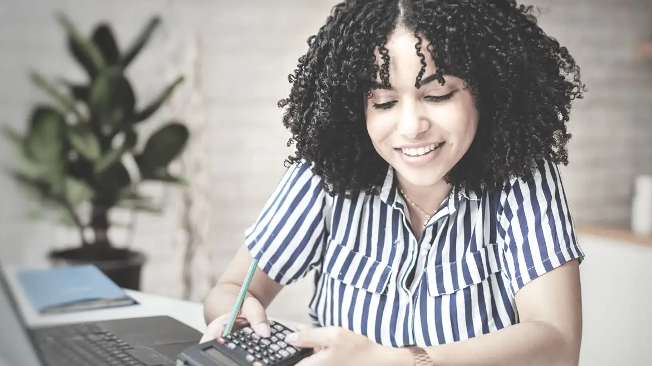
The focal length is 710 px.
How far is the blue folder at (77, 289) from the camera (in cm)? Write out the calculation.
Edge pixels: (17, 274), (137, 303)
Actual size ≈ 19.0 cm
Apparent size = √((137 - 17)² + (303 - 274)²) = 123 px
Distance from the camera = focal length · actual size / apparent size = 710 · 19.0 / 123 = 109.7 cm
